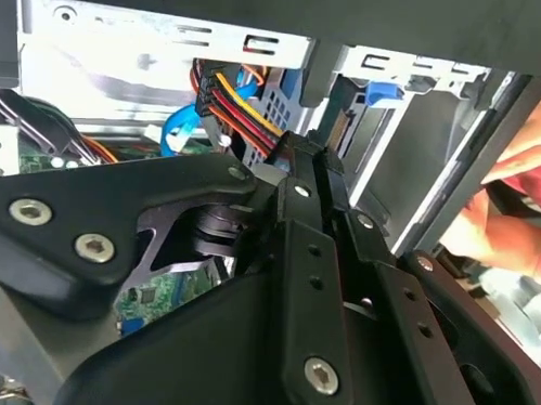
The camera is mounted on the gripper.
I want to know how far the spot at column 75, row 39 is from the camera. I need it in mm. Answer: 110
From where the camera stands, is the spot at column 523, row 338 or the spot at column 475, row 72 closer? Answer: spot at column 475, row 72
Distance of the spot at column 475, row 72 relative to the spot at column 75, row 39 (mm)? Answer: 154
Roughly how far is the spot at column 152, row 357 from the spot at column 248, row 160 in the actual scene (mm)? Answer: 194
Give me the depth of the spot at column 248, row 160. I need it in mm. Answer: 251
